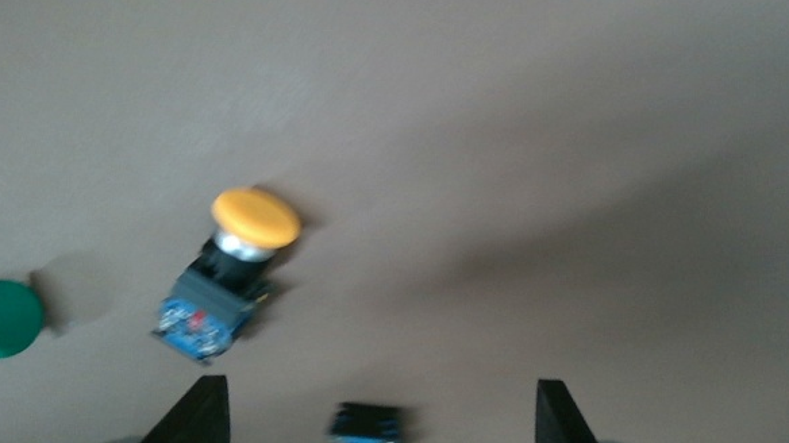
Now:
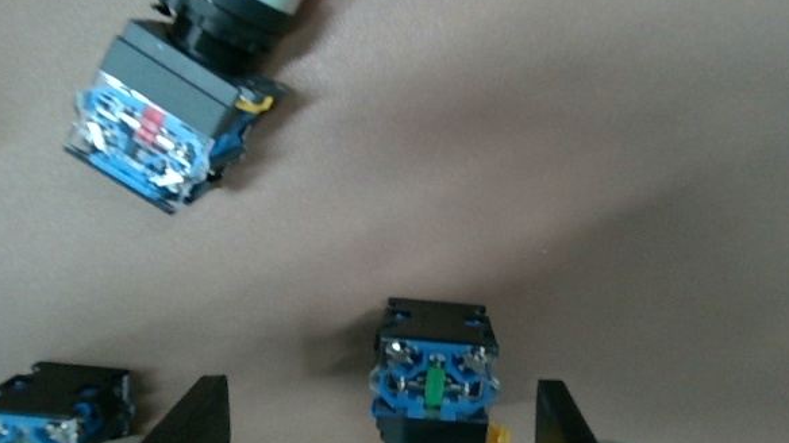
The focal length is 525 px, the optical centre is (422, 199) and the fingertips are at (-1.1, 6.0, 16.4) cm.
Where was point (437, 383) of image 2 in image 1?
out of view
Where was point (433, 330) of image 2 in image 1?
[358, 428]
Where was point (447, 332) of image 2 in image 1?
[367, 430]
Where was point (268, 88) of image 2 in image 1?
[263, 289]
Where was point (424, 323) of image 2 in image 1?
[356, 423]
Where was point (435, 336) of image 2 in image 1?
[359, 434]
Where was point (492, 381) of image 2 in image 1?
out of view
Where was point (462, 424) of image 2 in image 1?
out of view
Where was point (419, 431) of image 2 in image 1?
out of view
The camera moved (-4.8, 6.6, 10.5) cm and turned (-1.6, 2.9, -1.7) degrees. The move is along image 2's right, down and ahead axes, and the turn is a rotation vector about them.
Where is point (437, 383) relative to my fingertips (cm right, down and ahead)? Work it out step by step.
In image 1: out of view, so can't triangulate
Depth by eye ≈ 14.2 cm
Right of the camera = (x − centre x) × depth ÷ focal length = (437 − 422) × 14.2 ÷ 525 = 0.4 cm
Down from the camera = (y − centre y) × depth ÷ focal length = (383 − 199) × 14.2 ÷ 525 = 5.0 cm
Offset = (right, down, depth) − fingertips = (0.4, 5.0, 14.2) − (-1.1, 6.0, 16.4) = (1.5, -1.0, -2.2) cm
Between the fingers? maybe
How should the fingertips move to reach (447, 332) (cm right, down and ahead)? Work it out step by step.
In image 1: (367, 430)
Lens distortion: small
Without the rotation = (367, 430) rotated by (1.6, -2.9, 1.7) degrees = (334, 412)
Disparity in x = 334 − 447 = -113 px
Pixels from centre = 334 − 422 = -88 px
Depth = (focal length × move right − pixels from centre × move ahead) ÷ disparity = (525 × (-4.8) − (-88) × 10.5) ÷ (-113) = (-2520 − (-924)) ÷ (-113) = -1596 ÷ (-113) = 14.1 cm
Right of the camera = (x − centre x) × depth ÷ focal length = (447 − 422) × 14.1 ÷ 525 = 0.7 cm
Down from the camera = (y − centre y) × depth ÷ focal length = (332 − 199) × 14.1 ÷ 525 = 3.6 cm
Offset = (right, down, depth) − fingertips = (0.7, 3.6, 14.1) − (-1.1, 6.0, 16.4) = (1.8, -2.4, -2.3) cm
Between the fingers? no
